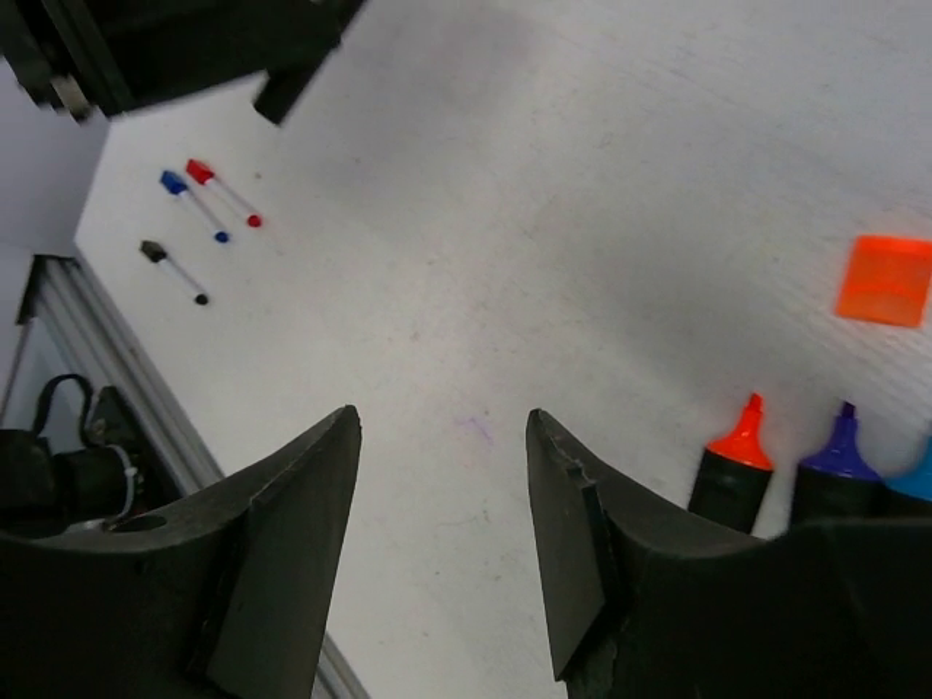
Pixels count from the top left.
remaining end effector advance to the red cap @ column 739, row 447: 3.7 centimeters
lateral correction for the red cap @ column 739, row 447: 11.7 centimeters right
the blue cap @ column 839, row 457 separation from fingertips: 16.0 centimeters
